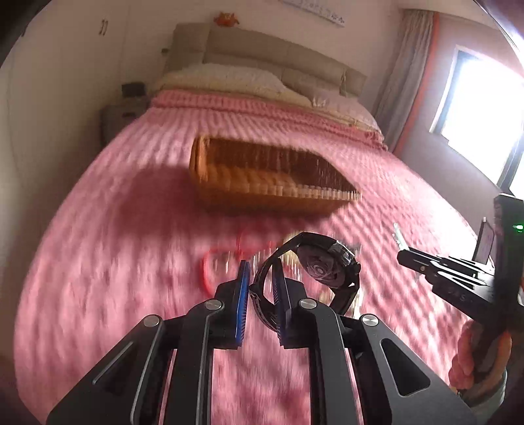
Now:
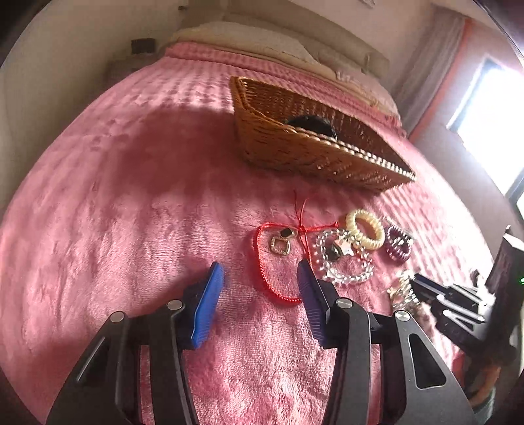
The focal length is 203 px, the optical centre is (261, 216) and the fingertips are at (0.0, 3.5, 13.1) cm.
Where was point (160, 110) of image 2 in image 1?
[145, 169]
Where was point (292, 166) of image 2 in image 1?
[238, 208]
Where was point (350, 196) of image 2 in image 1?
[293, 223]
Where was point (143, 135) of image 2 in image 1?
[133, 191]
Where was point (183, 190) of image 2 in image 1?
[160, 232]
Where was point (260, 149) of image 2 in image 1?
[210, 199]
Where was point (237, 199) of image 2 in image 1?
[194, 237]
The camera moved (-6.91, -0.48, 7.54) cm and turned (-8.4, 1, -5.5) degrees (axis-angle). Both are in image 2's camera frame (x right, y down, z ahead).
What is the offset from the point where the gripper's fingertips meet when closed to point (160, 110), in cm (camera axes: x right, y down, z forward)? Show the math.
Match in image 1: (145, 169)
Lens distortion: too large to triangulate
Estimated depth ≈ 23.5 cm
Right of the camera ≈ -14.6 cm
Down from the camera ≈ -15.2 cm
Offset = (right, down, depth) - fingertips = (-14.6, -15.2, 23.5) - (0.0, 3.5, 13.1) = (-14.6, -18.7, 10.4) cm
Would the fingertips close on that exact spot? no
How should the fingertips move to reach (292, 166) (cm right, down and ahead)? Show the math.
Match in image 1: (238, 208)
Lens distortion: small
Corrected for the turn = (238, 208) rotated by (8.4, -1, 5.5) degrees = (236, 175)
Disparity in x = 236 - 292 = -56 px
Pixels from centre = 236 - 261 = -25 px
Depth = (focal length * move right - pixels from centre * move ahead) / disparity = (203 * (-6.91) - (-25) * 7.54) / (-56) = (-1402.73 - (-188.5)) / (-56) = -1214.23 / (-56) = 21.7 cm
Right of the camera = (x - centre x) * depth / focal length = (292 - 261) * 21.7 / 203 = 3.3 cm
Down from the camera = (y - centre y) * depth / focal length = (166 - 216) * 21.7 / 203 = -5.3 cm
Offset = (right, down, depth) - fingertips = (3.3, -5.3, 21.7) - (0.0, 3.5, 13.1) = (3.3, -8.8, 8.6) cm
Would the fingertips close on that exact spot? no
